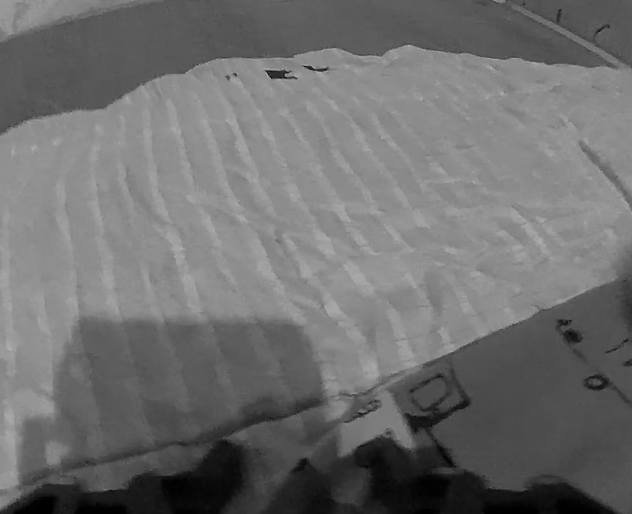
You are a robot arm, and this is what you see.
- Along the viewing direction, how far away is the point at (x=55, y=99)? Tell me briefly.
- I'd say 0.487 m.
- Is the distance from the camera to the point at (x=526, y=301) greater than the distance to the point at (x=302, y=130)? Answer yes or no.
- No.
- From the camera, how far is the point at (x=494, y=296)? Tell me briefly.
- 0.202 m.
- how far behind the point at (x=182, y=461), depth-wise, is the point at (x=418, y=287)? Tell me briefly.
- About 0.064 m.
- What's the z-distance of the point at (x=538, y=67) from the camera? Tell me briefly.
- I'd estimate 0.423 m.
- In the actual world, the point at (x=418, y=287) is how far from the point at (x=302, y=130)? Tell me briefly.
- Straight line: 0.142 m.
